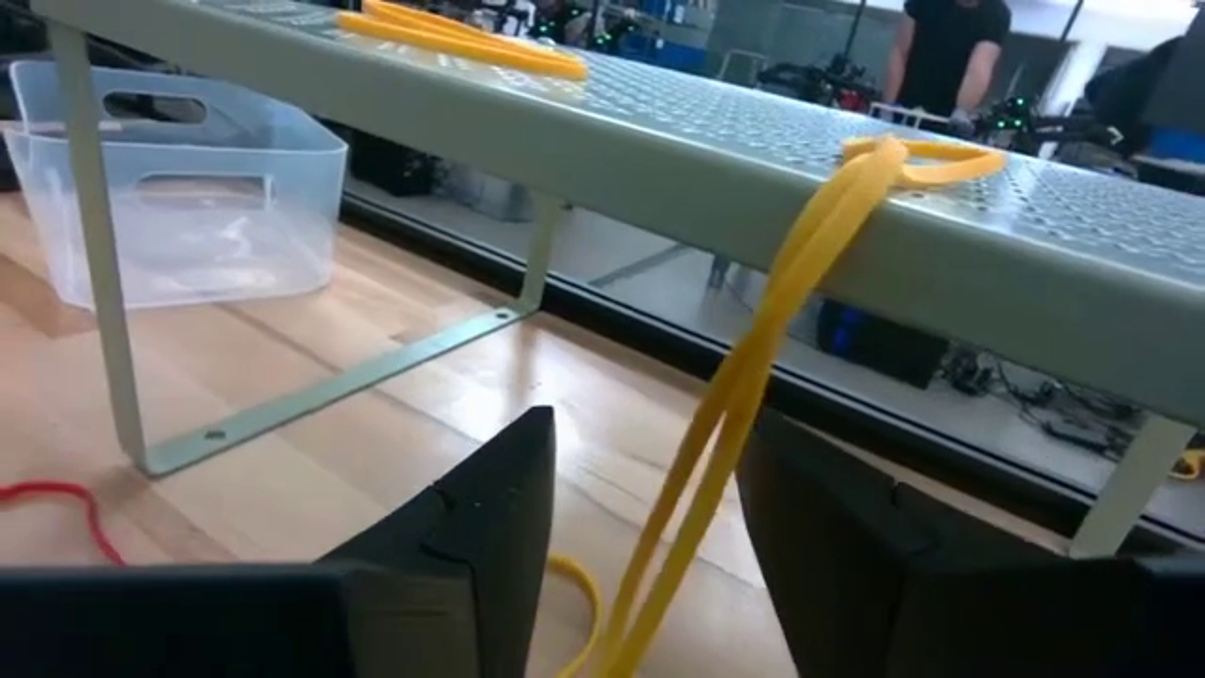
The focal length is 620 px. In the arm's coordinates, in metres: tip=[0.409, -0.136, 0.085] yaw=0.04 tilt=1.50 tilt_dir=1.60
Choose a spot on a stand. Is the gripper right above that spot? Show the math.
Stand: at (565, 130)
Going straight down, the gripper lands: below the image
Gap right in the image ≈ -0.023 m
Gap up in the image ≈ 0.004 m
Image right, in the arm's axes = (cos(yaw), sin(yaw)) = (cos(0.04), sin(0.04)) = (0.999, 0.040)
Image up, in the arm's axes = (-sin(yaw), cos(yaw)) = (-0.040, 0.999)
Move = gap right · image right + gap up · image up = -0.023 · (0.999, 0.040) + 0.004 · (-0.040, 0.999) = (-0.023, 0.003) m
Goal = tip + move = (0.409, -0.136) + (-0.023, 0.003) = (0.386, -0.133) m
Distance to move = √((-0.023)² + 0.003²) = 0.023 m
Lined up (within 0.02 m)? 0.023 ≥ 0.02, so no
